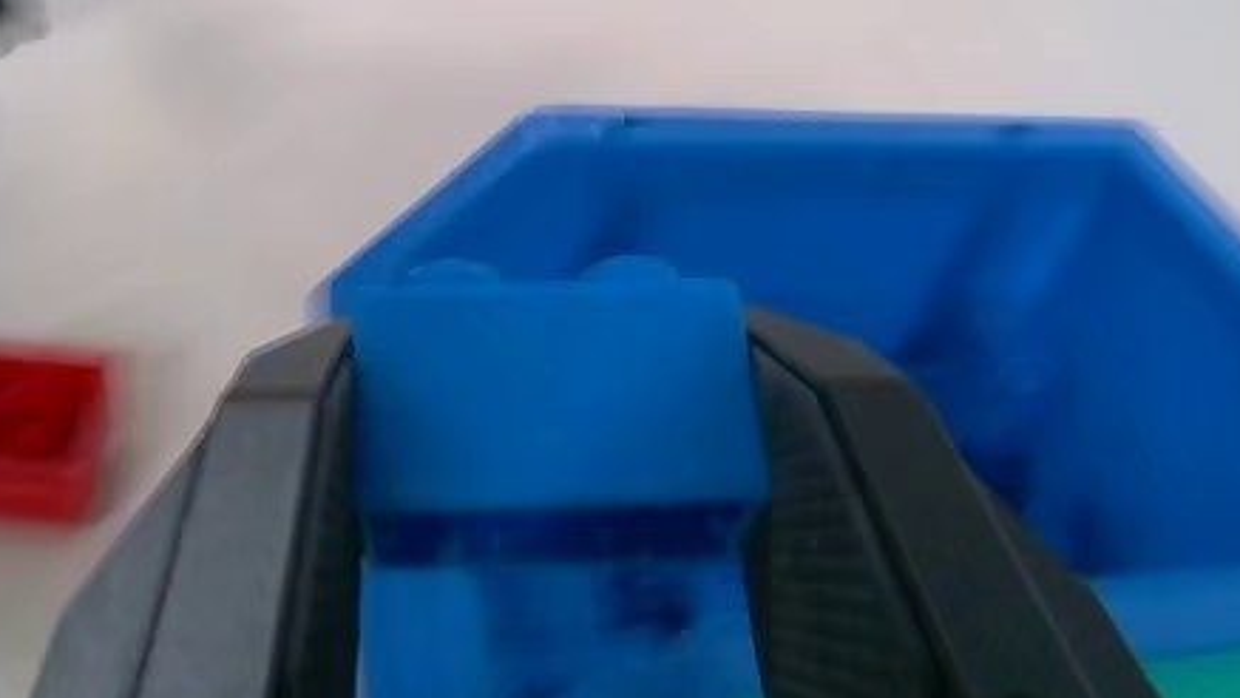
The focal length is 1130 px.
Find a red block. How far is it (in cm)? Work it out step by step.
Position in the image: (9, 444)
Edge pixels: (6, 518), (20, 346)
Apparent size = √((20 − 6)² + (518 − 346)²) = 173 px
Real size ≈ 3.5 cm
Distance = focal length × real size / apparent size = 1130 × 3.5 / 173 = 22.9 cm
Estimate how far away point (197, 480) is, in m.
0.069
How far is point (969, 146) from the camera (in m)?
0.238
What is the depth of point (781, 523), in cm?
7.9
